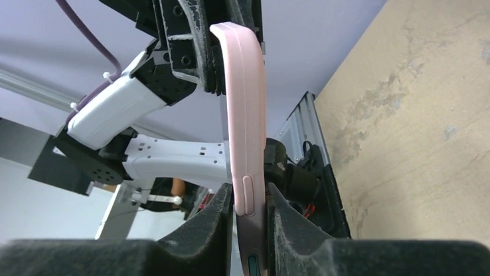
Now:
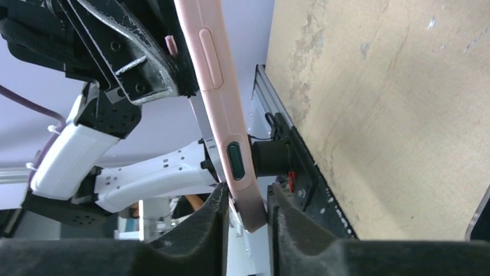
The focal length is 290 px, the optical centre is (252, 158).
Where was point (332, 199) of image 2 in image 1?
hidden
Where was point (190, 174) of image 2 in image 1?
[220, 170]
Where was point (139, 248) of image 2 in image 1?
on the gripper
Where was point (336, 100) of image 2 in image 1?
[394, 162]
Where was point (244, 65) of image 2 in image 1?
[296, 87]
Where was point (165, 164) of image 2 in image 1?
[202, 152]
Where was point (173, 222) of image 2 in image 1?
[151, 198]
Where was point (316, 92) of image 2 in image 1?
[372, 146]
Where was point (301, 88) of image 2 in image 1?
[353, 135]
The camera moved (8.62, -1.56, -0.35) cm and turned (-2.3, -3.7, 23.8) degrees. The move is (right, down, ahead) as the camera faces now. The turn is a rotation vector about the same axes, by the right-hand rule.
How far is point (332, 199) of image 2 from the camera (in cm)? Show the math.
Same point in image 1: hidden, so can't triangulate
Depth by eye ≈ 38.5 cm
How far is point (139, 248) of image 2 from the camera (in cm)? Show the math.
Same point in image 1: it moves with the camera, so can't triangulate
Depth by eye ≈ 3.9 cm
